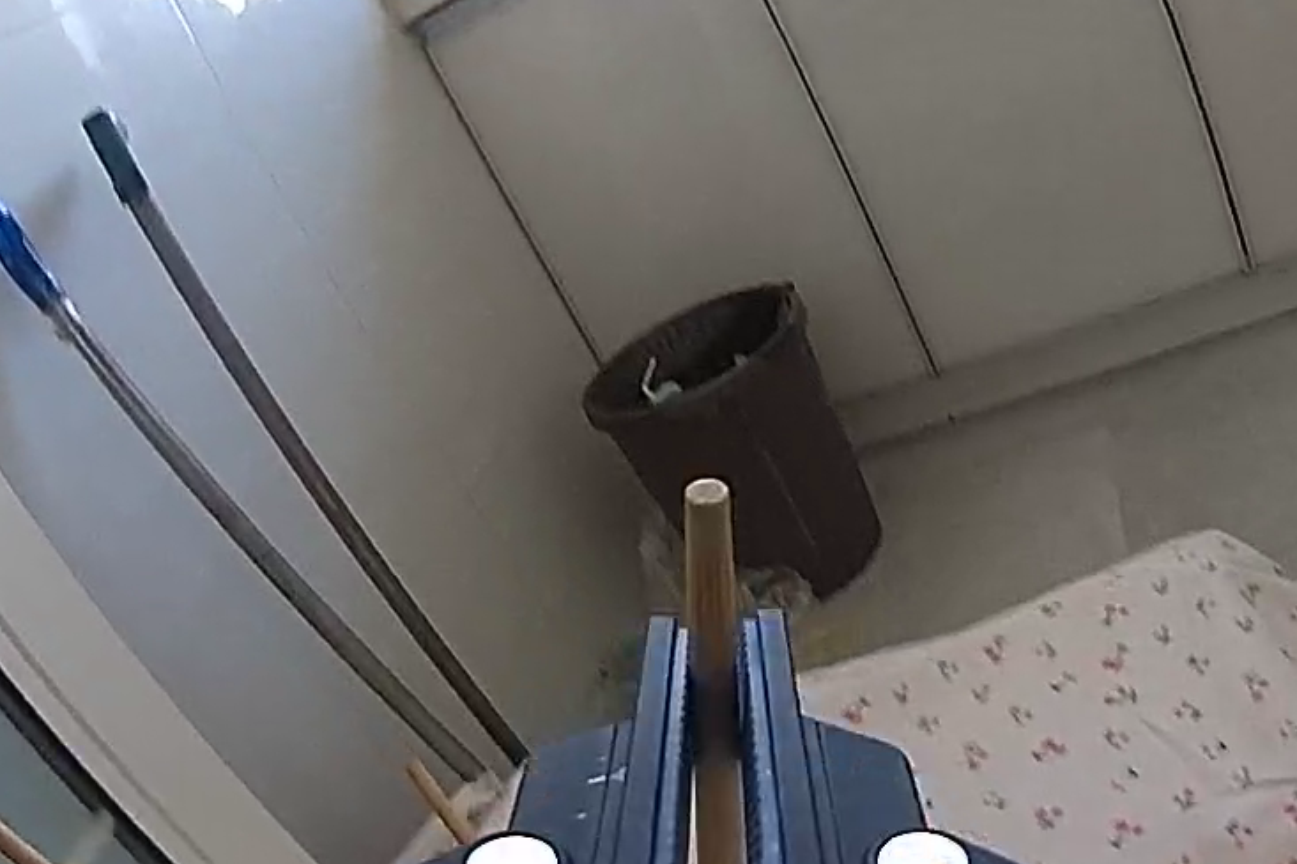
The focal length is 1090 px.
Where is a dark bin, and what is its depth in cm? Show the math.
Position in the image: (751, 418)
Edge pixels: (647, 489), (841, 421)
Apparent size = sqrt((841 - 647)^2 + (489 - 421)^2) = 206 px
Real size ≈ 21.8 cm
Depth = focal length * real size / apparent size = 1090 * 21.8 / 206 = 115.3 cm
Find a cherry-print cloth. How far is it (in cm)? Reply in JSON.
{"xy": [1193, 737], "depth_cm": 47.2}
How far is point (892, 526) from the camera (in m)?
1.262
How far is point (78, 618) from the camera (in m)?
0.535
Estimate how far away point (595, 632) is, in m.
1.216
